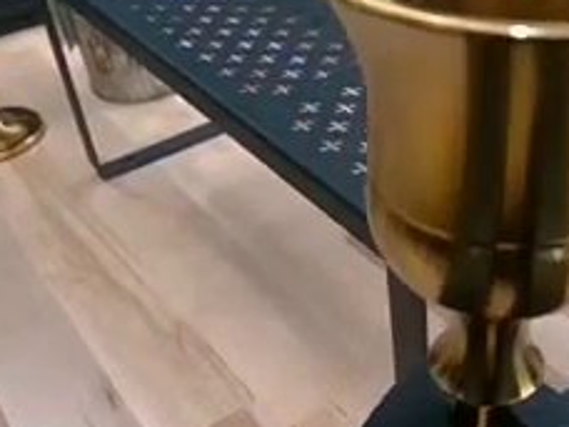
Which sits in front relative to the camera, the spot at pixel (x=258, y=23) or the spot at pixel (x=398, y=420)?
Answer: spot at pixel (x=398, y=420)
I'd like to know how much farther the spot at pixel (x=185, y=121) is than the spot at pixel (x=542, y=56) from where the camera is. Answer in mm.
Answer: 495
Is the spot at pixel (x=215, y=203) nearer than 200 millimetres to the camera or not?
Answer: Nope
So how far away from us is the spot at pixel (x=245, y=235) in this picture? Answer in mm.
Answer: 446
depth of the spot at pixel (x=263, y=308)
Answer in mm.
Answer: 396
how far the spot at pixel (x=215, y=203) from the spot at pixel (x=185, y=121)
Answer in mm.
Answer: 103
